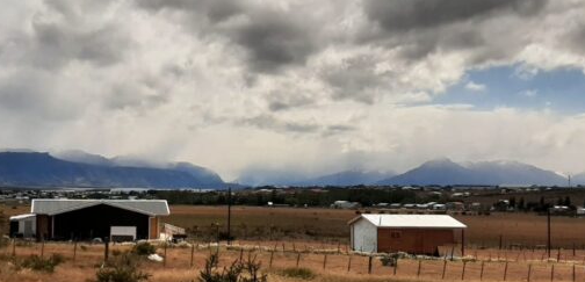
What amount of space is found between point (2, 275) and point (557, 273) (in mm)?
36950

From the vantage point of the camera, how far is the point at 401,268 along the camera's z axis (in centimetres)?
4397

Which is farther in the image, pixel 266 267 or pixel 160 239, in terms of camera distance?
pixel 160 239

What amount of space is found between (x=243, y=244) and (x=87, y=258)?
2946 centimetres

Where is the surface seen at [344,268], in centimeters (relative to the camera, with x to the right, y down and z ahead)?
(309, 786, 4065)

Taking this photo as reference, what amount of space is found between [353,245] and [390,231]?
267 inches

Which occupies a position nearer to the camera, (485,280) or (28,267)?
(28,267)

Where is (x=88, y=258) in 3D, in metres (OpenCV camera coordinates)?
(-12.05, 6.97, 37.34)

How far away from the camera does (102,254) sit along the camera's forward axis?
41.2m

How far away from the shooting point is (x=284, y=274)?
2827 centimetres

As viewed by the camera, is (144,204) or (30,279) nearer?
(30,279)

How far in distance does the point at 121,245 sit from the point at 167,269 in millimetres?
25672

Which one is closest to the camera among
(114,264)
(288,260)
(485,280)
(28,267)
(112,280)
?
(112,280)

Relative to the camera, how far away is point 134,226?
6796cm

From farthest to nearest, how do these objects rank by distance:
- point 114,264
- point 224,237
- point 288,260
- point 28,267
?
point 224,237 > point 288,260 > point 114,264 > point 28,267

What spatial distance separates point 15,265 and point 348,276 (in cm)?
1431

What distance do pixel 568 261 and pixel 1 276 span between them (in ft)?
167

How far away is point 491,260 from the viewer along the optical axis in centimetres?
5602

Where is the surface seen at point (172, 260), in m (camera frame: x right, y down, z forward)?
(-7.35, 7.32, 39.09)

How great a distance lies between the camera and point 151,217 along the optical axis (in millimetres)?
69153

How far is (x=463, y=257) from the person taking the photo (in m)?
60.5

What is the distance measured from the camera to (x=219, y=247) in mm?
54411

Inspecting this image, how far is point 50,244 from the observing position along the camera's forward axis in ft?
177
